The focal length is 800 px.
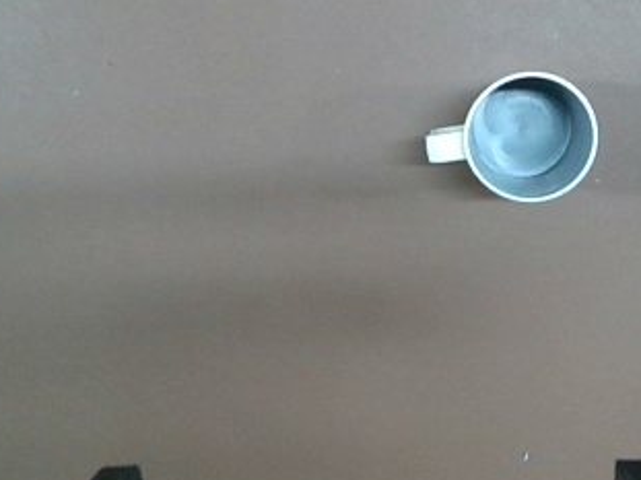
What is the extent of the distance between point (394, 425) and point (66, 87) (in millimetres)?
369

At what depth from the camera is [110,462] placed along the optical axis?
703 mm

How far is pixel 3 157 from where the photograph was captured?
2.177 feet

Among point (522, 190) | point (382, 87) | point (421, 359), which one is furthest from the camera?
point (421, 359)

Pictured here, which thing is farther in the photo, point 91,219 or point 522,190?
point 91,219

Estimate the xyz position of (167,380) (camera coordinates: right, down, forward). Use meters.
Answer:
(-0.120, 0.112, 0.677)

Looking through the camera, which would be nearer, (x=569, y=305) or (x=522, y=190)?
(x=522, y=190)

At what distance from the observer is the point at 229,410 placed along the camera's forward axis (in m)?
0.672

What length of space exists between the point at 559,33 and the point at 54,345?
1.547 feet

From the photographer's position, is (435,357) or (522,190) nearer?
(522,190)

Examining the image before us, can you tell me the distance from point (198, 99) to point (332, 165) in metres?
0.114

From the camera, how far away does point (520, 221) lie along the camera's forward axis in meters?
0.595

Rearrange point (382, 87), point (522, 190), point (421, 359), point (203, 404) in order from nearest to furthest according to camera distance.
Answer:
point (522, 190)
point (382, 87)
point (421, 359)
point (203, 404)

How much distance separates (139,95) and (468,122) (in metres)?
0.257

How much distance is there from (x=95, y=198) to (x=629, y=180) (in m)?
0.414

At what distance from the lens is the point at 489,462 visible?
63.9 cm

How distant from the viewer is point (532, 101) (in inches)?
22.45

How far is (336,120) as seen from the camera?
0.606 meters

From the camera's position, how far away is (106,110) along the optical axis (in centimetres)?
63.9

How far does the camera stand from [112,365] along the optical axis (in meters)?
0.684

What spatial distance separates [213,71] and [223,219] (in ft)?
0.376

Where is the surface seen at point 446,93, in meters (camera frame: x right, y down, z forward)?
(0.094, -0.110, 0.586)

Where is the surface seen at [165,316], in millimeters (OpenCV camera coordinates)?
(-121, 60, 666)
